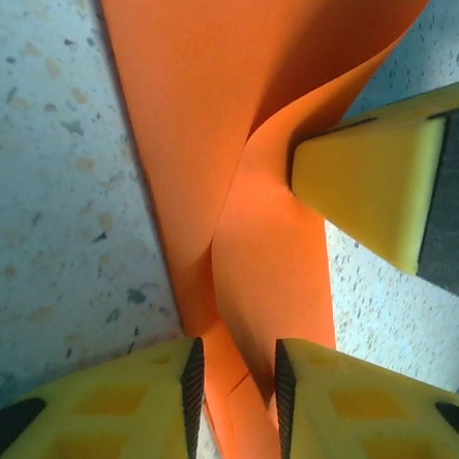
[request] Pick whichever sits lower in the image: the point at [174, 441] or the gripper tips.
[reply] The point at [174, 441].
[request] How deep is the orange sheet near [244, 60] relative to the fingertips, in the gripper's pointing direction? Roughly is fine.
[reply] Roughly 3 cm.
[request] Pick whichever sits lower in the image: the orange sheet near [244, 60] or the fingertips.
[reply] The fingertips.
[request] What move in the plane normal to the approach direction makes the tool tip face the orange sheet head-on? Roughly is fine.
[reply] Right: 0 cm, up: 6 cm.
